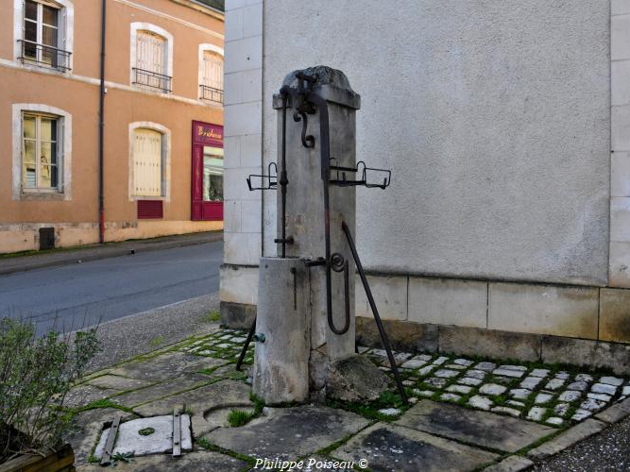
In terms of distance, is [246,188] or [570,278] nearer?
[570,278]

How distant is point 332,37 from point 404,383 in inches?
142

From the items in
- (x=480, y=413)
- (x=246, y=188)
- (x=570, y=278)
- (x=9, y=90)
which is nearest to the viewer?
(x=480, y=413)

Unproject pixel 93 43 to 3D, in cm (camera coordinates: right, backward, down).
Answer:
(-613, -1577, -533)

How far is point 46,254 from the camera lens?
1387 cm

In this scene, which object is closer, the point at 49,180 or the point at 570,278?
the point at 570,278

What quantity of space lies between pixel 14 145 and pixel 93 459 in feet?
42.4

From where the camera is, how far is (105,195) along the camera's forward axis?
16081 mm

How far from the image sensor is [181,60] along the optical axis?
18.4m

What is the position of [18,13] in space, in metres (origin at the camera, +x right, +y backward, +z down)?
(-7.35, -14.09, -5.51)

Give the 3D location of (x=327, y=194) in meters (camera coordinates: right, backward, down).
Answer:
(0.09, -4.09, -0.29)

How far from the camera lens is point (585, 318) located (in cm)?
475

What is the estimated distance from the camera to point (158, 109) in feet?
58.1

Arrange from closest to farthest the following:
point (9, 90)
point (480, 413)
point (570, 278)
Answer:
point (480, 413)
point (570, 278)
point (9, 90)

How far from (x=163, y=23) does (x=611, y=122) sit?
52.3 feet

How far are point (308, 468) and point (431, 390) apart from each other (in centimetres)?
159

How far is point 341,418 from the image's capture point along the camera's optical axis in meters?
3.77

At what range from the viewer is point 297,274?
4.09m

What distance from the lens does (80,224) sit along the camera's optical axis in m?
15.5

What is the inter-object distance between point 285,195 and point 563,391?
253cm

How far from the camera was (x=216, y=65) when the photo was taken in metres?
20.0

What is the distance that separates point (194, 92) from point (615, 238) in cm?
1640

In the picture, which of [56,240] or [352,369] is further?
[56,240]
